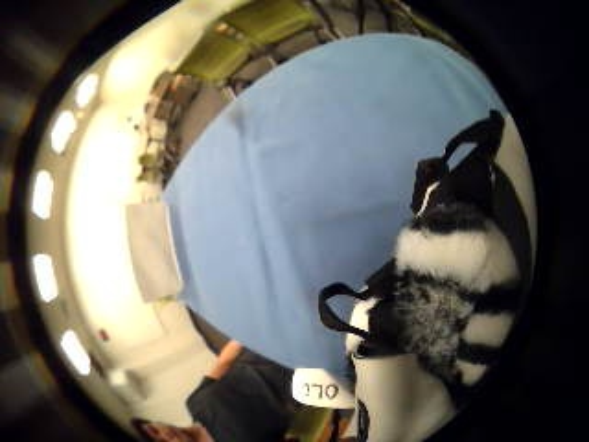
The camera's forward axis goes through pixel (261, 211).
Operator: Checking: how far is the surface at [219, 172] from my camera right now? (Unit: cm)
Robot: 22.8
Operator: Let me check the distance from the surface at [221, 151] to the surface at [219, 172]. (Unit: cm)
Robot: 3.5
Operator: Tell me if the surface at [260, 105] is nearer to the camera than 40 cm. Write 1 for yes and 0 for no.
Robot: 1
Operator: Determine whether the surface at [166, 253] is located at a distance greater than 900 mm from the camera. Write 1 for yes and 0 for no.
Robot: 0
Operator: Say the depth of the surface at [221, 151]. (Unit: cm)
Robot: 22.5
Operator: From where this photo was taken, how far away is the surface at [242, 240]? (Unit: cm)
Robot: 19.6
